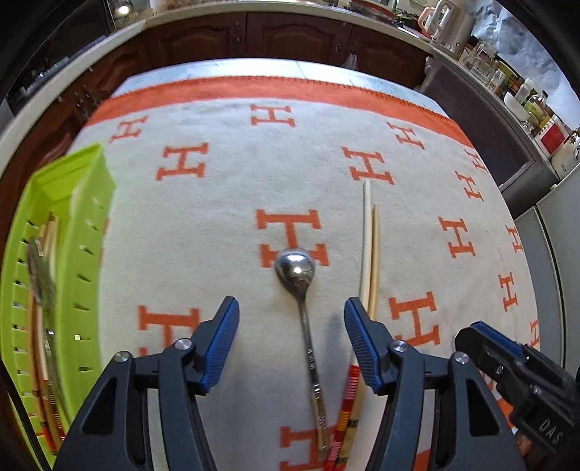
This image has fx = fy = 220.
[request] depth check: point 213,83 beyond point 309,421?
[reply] Yes.
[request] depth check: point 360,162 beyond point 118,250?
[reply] Yes.
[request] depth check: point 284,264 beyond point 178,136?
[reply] No.
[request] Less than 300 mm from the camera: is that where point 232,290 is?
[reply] Yes.
